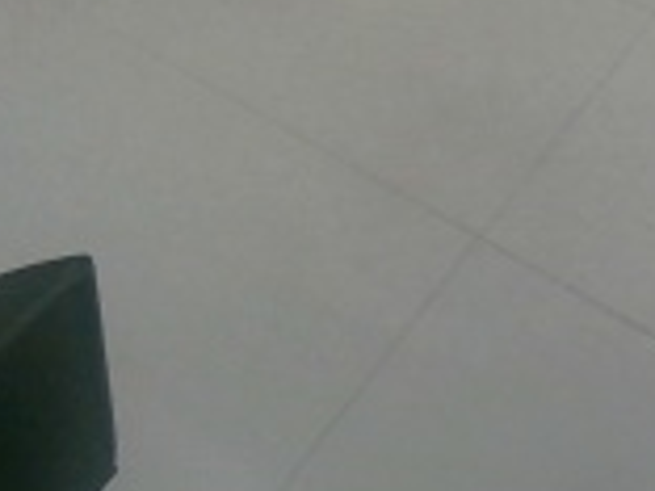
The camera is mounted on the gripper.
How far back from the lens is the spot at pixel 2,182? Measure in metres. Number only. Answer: 0.253
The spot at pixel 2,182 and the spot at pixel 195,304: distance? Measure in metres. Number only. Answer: 0.068
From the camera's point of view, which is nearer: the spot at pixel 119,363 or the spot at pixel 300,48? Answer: spot at pixel 119,363
